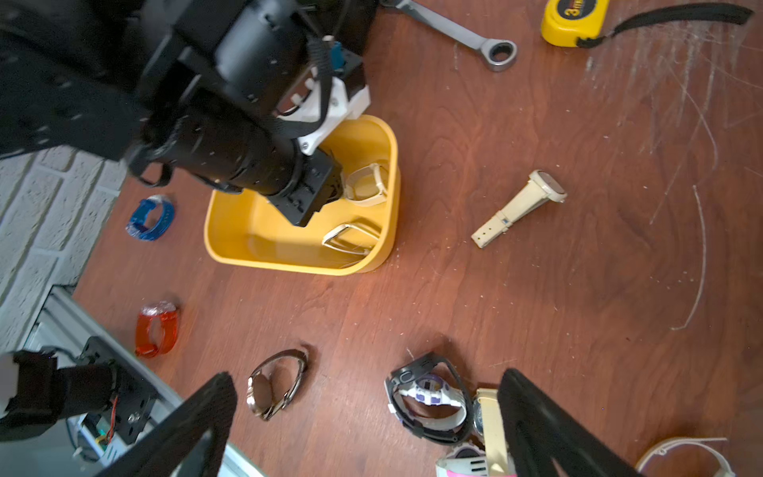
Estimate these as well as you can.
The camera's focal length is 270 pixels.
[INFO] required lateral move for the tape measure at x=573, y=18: right
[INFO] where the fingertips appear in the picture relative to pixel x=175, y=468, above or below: above
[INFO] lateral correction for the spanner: right 5.8 in
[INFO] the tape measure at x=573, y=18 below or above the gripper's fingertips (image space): above
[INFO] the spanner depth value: 12.4 in
